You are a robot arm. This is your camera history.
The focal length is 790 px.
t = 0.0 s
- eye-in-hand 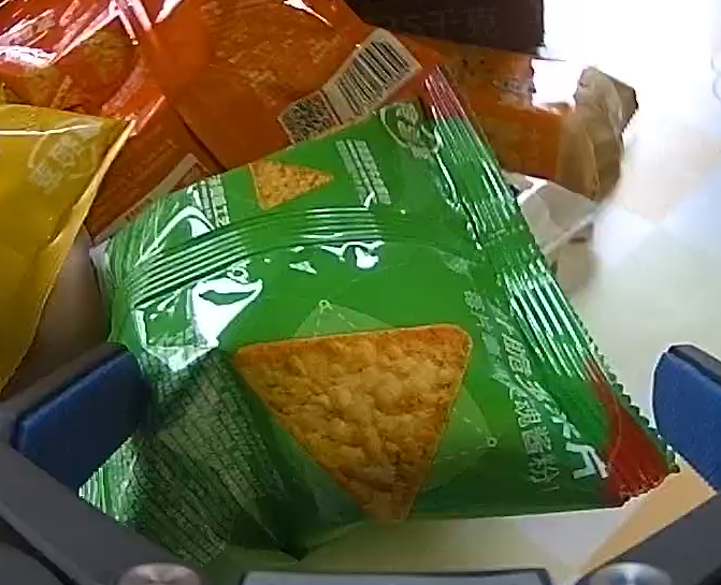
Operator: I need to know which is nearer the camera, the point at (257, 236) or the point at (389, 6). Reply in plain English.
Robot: It looks like the point at (257, 236) is nearer.
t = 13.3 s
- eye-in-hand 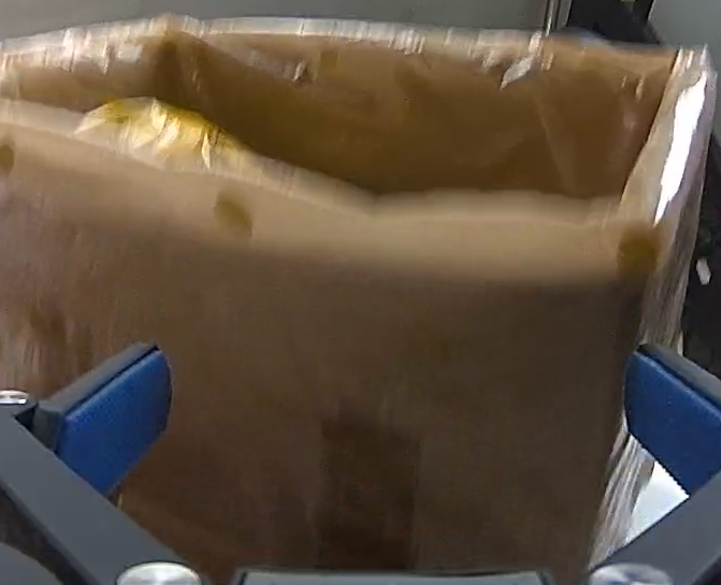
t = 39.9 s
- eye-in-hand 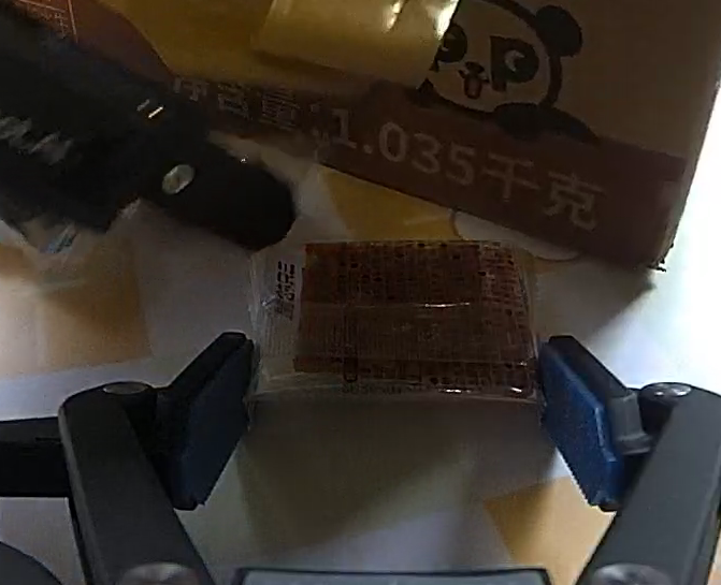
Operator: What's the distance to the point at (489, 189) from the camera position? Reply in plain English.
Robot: Approximately 19.5 cm.
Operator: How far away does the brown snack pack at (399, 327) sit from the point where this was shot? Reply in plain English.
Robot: Around 14.6 cm.
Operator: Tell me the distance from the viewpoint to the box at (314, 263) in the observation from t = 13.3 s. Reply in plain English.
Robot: The box at (314, 263) in the observation from t = 13.3 s sits about 17.5 cm away.
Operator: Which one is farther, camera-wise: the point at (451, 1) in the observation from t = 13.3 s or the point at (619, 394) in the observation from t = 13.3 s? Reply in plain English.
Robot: The point at (451, 1) in the observation from t = 13.3 s is more distant.
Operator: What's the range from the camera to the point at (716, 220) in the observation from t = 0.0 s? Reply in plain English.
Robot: I'd estimate 25.4 cm.
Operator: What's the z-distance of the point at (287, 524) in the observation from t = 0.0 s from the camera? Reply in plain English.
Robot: Estimated at 13.3 cm.
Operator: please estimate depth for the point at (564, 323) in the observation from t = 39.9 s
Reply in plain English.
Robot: It's 18.4 cm away.
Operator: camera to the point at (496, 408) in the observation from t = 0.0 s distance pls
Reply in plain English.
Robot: Its depth is about 13.7 cm.
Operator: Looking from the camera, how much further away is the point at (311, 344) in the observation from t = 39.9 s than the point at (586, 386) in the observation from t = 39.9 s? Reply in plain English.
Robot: 3.6 cm, approximately.
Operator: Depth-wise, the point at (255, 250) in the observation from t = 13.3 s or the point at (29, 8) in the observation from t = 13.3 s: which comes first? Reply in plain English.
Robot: It's the point at (255, 250) in the observation from t = 13.3 s.
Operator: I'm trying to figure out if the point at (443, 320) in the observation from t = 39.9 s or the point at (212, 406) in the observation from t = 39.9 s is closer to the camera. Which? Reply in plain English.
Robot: The nearer one is the point at (212, 406) in the observation from t = 39.9 s.
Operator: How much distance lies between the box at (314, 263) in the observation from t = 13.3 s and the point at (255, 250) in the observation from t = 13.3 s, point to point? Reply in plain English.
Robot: Roughly 1.5 cm.
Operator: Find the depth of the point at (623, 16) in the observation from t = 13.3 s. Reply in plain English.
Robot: Depth: 110.5 cm.
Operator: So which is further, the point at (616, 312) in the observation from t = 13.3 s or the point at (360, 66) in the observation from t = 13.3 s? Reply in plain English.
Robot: The point at (360, 66) in the observation from t = 13.3 s is farther.
